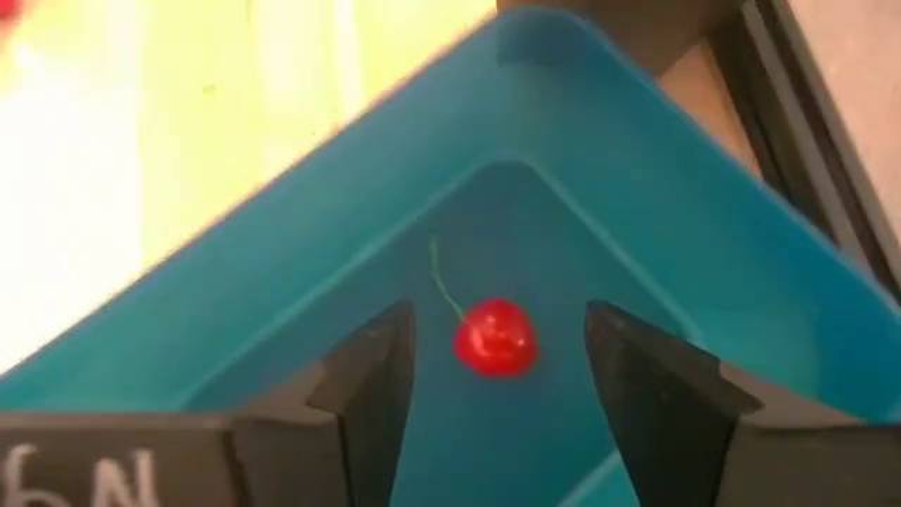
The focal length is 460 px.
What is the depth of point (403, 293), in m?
0.17
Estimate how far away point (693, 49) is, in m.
0.19
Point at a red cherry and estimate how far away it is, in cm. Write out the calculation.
Position in the image: (492, 338)
Edges: (455, 338), (537, 338)
Apparent size = 537 - 455 = 82 px
Real size ≈ 2.9 cm
Depth = focal length * real size / apparent size = 460 * 2.9 / 82 = 16.3 cm
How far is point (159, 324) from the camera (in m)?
0.12
